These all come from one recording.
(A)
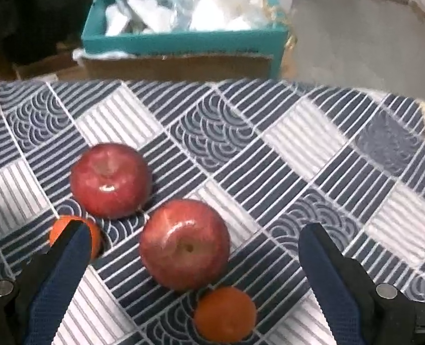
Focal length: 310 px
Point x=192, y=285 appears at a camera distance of 0.227 meters.
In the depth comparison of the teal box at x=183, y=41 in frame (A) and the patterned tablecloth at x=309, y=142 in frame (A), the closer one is the patterned tablecloth.
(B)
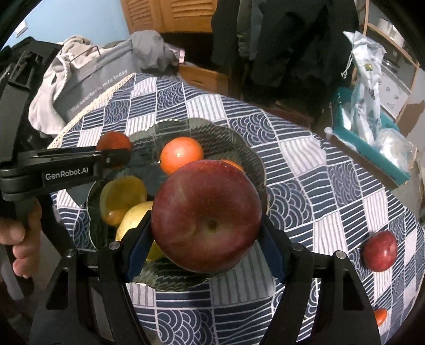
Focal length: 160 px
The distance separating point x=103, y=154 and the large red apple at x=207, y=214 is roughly 0.110 meters.
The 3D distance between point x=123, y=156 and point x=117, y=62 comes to 0.460 meters.
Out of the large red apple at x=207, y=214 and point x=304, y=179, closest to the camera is the large red apple at x=207, y=214.
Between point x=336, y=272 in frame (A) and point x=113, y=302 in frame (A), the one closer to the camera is point x=336, y=272 in frame (A).
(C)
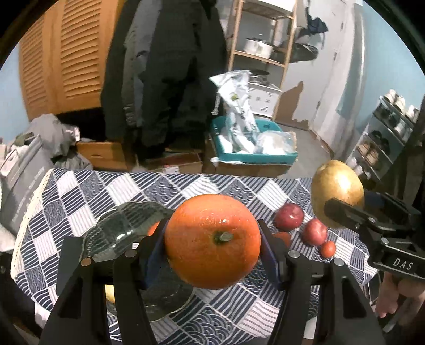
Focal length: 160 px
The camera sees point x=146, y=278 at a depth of 0.061 meters.
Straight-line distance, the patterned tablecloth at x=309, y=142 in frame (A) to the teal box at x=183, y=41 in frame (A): 0.271 meters.
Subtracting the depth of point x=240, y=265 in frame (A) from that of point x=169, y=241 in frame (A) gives -0.047 meters.
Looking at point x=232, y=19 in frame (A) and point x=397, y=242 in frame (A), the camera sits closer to point x=397, y=242 in frame (A).
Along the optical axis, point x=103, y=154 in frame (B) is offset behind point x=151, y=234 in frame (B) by 0.029 meters.
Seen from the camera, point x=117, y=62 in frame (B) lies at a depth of 0.389 meters.
